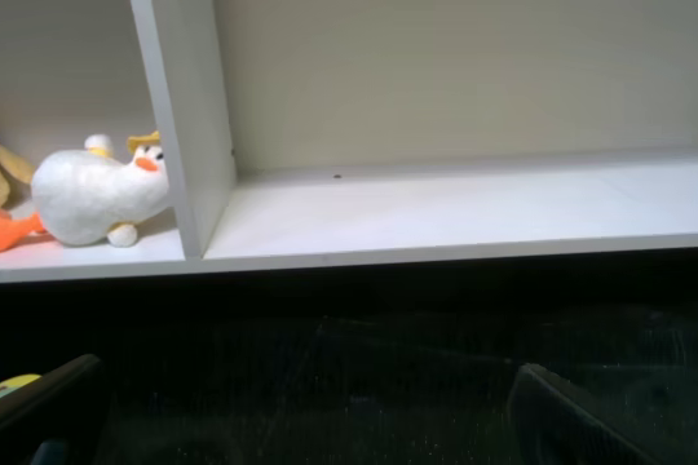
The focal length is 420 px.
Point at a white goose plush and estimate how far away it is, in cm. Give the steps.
Location: (97, 195)
Endpoints: (68, 150), (72, 244)
Apparent span = sqrt((72 - 68)^2 + (244 - 150)^2) = 94 px
Actual span: about 7.4 cm
Depth = focal length * actual span / apparent span = 420 * 7.4 / 94 = 33.1 cm
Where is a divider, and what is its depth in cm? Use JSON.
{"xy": [175, 21], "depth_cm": 28.9}
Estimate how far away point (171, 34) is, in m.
0.28
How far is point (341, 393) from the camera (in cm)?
30.7
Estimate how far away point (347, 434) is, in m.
0.28
